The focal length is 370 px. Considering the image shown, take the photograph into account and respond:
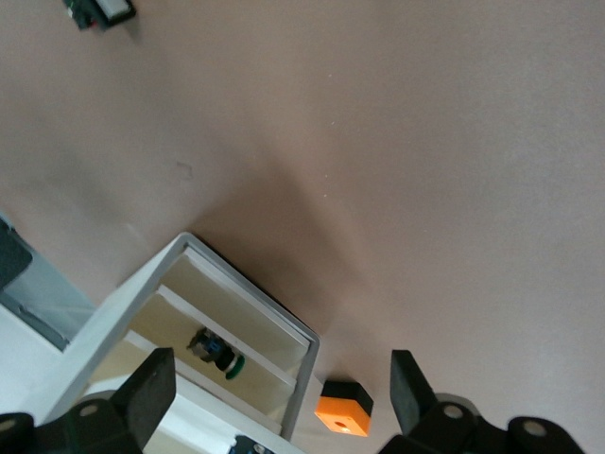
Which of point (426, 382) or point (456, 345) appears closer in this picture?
point (426, 382)

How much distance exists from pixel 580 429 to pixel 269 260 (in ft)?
1.675

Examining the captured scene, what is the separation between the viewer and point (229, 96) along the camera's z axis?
0.348 meters

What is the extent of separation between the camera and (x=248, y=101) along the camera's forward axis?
1.136ft

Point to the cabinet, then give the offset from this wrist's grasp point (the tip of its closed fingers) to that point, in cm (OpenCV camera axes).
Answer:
(237, 284), offset (-8.9, 1.5, 37.2)

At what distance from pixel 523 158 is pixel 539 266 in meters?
0.127

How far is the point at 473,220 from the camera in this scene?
350mm

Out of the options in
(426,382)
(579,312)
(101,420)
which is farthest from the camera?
(579,312)

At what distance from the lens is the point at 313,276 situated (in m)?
0.495

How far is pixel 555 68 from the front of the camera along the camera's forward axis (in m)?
0.247

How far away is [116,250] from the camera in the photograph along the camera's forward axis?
0.627m

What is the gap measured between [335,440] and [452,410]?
0.941m

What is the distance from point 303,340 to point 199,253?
21.7 centimetres

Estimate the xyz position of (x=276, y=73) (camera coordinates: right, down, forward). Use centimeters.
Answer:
(-2.5, -13.7, 31.7)

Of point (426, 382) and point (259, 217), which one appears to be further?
point (259, 217)

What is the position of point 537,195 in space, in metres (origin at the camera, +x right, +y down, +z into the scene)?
(0.199, -0.031, 0.312)

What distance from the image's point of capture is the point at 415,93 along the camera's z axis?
289 millimetres

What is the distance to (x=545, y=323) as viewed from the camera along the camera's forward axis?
1.343 feet
